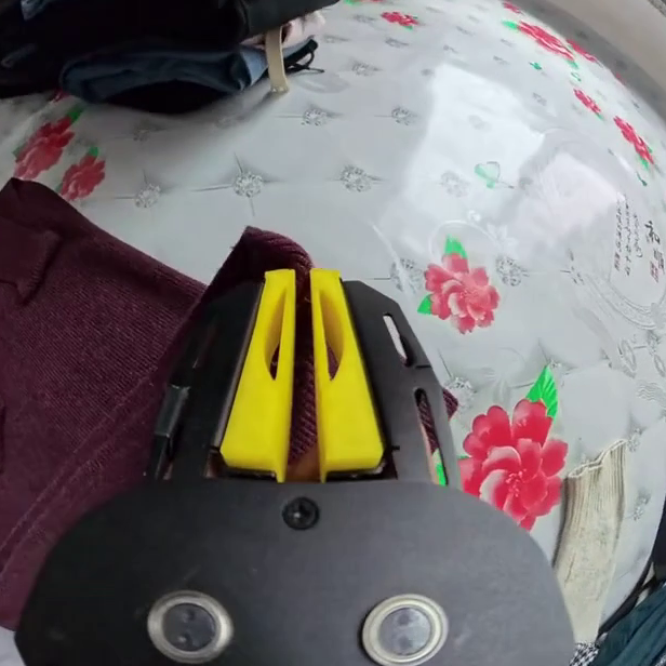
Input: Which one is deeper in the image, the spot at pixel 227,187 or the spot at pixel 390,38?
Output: the spot at pixel 390,38
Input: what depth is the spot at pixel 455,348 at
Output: 11.1 inches
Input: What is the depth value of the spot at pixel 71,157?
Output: 11.2 inches
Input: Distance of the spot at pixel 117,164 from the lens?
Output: 11.4 inches
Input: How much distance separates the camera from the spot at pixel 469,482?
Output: 10.2 inches
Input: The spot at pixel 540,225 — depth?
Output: 12.7 inches
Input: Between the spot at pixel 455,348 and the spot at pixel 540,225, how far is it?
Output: 8.2 inches
